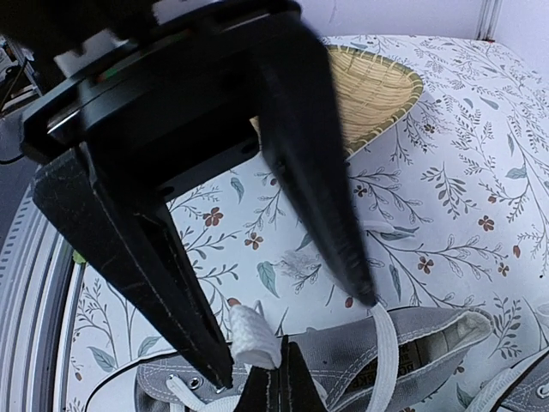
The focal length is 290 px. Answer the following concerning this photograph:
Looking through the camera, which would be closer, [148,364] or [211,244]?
[148,364]

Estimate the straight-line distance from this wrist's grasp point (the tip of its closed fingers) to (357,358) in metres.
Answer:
0.056

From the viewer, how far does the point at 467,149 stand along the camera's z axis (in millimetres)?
268

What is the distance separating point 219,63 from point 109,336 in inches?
9.16

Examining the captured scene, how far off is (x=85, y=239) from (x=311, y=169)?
60 mm

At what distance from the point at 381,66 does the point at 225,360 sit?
1.194ft

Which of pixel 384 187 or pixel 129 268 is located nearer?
pixel 129 268

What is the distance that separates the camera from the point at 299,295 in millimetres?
207

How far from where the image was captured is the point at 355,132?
264 mm

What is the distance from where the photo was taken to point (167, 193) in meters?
0.115

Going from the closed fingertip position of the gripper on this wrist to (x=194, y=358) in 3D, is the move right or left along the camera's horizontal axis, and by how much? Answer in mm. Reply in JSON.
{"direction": "left", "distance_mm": 24}

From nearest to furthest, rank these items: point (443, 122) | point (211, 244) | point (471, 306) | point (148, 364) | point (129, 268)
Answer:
point (129, 268), point (148, 364), point (471, 306), point (211, 244), point (443, 122)

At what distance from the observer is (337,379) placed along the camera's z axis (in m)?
0.120

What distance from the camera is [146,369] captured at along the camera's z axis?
0.494ft

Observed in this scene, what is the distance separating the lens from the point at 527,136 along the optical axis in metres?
0.271

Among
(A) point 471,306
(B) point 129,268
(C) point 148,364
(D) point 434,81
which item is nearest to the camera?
(B) point 129,268

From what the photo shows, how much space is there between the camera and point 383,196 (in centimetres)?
24.8

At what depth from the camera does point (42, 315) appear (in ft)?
0.695

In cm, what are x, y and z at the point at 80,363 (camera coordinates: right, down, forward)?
(-16.7, 13.6, 18.5)

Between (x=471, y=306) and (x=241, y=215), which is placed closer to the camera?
(x=471, y=306)

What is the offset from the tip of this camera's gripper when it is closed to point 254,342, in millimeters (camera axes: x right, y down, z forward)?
(-7, -13, -17)

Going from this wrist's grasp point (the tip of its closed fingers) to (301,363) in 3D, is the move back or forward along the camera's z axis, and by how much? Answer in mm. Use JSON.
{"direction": "back", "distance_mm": 17}

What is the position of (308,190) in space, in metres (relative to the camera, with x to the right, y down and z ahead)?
(0.008, -0.003, 0.072)

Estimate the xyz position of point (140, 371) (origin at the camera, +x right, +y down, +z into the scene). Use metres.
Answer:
(-0.084, 0.104, 0.148)

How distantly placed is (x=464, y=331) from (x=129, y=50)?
7.33 inches

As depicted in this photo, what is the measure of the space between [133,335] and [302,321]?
135 mm

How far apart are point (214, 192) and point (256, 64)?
8.43 inches
